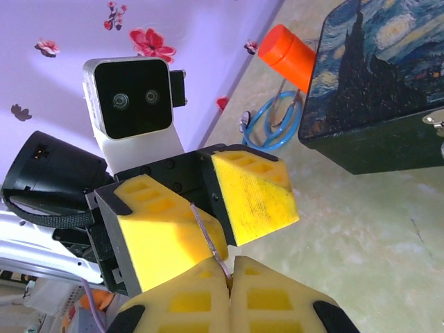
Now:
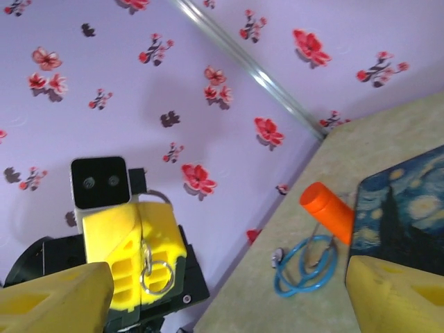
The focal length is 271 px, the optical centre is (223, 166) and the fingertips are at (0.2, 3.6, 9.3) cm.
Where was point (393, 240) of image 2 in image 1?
[352, 80]
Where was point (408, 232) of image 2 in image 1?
[370, 66]
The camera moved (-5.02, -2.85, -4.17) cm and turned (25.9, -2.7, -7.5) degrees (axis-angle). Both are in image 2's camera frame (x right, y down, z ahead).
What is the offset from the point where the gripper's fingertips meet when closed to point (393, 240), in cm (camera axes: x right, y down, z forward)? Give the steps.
Same point in image 1: (352, 80)
Lens distortion: small
Corrected for the turn = (352, 80) rotated by (-25.9, 2.7, 7.5) degrees = (367, 223)
Parallax in x = 367 - 393 = -26 px
Pixels from centre = 367 - 223 = 144 px
Depth = (focal length × move right - pixels from centre × move ahead) / parallax = (271 × (-5.02) - 144 × (-4.17)) / (-26) = (-1360.42 - (-600.48)) / (-26) = -759.94 / (-26) = 29.2 cm
Right of the camera ≈ 18.5 cm
Down from the camera ≈ 8.0 cm
Offset = (right, down, depth) - fingertips = (18.5, 8.0, 29.2) - (0.2, 3.6, 9.3) = (18.3, 4.4, 19.9) cm
Is that point where the fingertips would close? no
